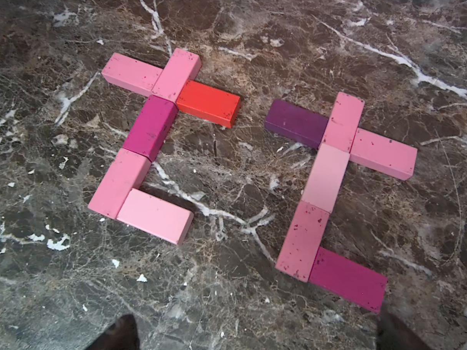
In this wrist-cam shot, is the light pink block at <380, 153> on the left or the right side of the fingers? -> Right
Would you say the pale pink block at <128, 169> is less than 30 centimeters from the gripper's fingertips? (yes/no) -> Yes
